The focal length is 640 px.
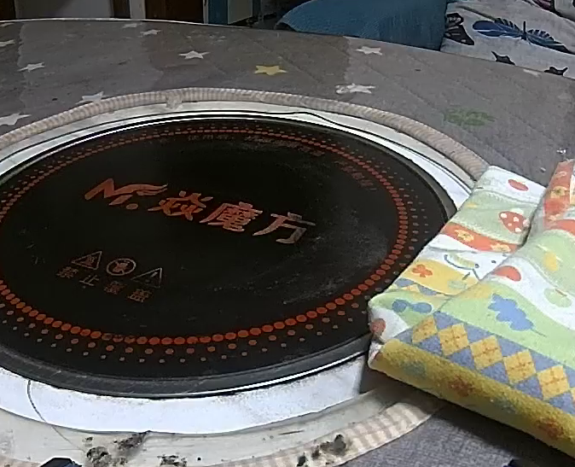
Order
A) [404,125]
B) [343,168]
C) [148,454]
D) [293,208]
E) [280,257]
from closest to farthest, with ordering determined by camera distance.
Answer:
1. [148,454]
2. [280,257]
3. [293,208]
4. [343,168]
5. [404,125]

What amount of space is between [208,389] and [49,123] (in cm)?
24.3

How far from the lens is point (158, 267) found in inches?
8.92

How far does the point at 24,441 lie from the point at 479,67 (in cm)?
42.3

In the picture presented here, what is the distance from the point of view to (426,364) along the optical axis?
159 millimetres

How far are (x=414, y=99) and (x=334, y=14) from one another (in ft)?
2.979

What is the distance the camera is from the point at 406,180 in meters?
0.292

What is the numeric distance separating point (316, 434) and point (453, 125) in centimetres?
23.6

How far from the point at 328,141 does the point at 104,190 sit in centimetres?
11.8

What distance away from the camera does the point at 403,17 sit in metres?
1.339

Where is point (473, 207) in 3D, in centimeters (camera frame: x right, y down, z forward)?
(7.3, -1.2, 24.5)

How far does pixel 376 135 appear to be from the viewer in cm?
33.5

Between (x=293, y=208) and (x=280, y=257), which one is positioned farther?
(x=293, y=208)

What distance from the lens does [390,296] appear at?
0.193m

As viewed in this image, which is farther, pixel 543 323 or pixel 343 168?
pixel 343 168

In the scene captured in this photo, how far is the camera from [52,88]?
41.1 centimetres

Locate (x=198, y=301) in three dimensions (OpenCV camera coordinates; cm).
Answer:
(-3.0, 2.2, 20.9)

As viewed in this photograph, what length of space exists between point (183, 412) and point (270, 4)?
3590 mm

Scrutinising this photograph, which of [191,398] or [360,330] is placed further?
[360,330]

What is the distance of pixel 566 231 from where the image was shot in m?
0.194

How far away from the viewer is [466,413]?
6.36 inches

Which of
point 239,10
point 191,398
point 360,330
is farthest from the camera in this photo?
point 239,10

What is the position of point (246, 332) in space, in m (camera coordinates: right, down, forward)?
(-0.013, 0.030, 0.195)
